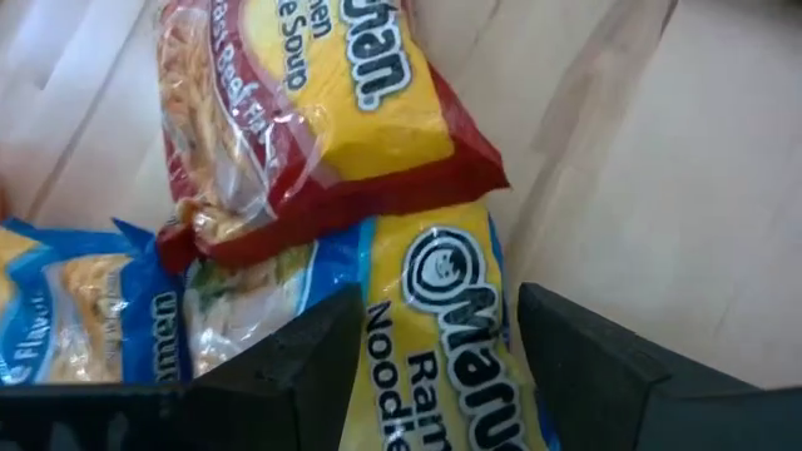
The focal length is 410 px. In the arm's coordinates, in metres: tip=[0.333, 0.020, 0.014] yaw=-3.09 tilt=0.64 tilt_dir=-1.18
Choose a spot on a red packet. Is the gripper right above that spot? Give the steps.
Red packet: pixel (313, 113)
Spot straight below the gripper: (441, 300)
Offset right in the picture ~ -0.030 m
Offset up in the picture ~ 0.049 m
Picture right, in the arm's axes = (cos(yaw), sin(yaw)) = (cos(-3.09), sin(-3.09)) = (-0.999, -0.052)
Picture up, in the arm's axes = (-sin(yaw), cos(yaw)) = (0.052, -0.999)
Move = offset right * picture right + offset up * picture up = -0.030 * (-0.999, -0.052) + 0.049 * (0.052, -0.999) = (0.033, -0.047) m
New position = tip + move = (0.333, 0.020) + (0.033, -0.047) = (0.366, -0.027) m
Length of the move = sqrt(0.033**2 + (-0.047)**2) = 0.057 m
Lined up (within 0.02 m)? 0.057 >= 0.02, so no
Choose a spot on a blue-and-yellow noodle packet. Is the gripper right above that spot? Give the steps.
Blue-and-yellow noodle packet: pixel (437, 338)
Spot straight below the gripper: (441, 300)
Offset right in the picture ~ 0.000 m
Offset up in the picture ~ -0.010 m
Picture right, in the arm's axes = (cos(yaw), sin(yaw)) = (cos(-3.09), sin(-3.09)) = (-0.999, -0.052)
Picture up, in the arm's axes = (-sin(yaw), cos(yaw)) = (0.052, -0.999)
Move = offset right * picture right + offset up * picture up = 0.000 * (-0.999, -0.052) + (-0.010) * (0.052, -0.999) = (-0.001, 0.010) m
New position = tip + move = (0.333, 0.020) + (-0.001, 0.010) = (0.332, 0.030) m
Length of the move = sqrt((-0.001)**2 + 0.010**2) = 0.010 m
Lined up (within 0.02 m)? 0.010 < 0.02, so yes
